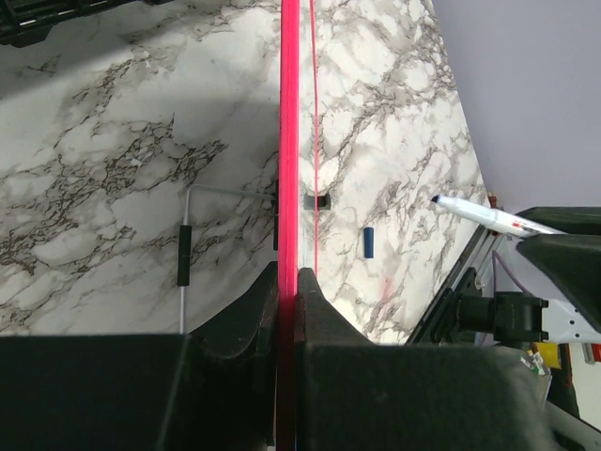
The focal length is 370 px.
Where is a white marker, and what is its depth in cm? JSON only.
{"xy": [495, 220], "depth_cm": 17.3}
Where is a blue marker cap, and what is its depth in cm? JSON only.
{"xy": [368, 232], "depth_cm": 50.2}
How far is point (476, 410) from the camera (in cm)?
3.0
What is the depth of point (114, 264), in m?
0.288
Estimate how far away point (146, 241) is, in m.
0.305
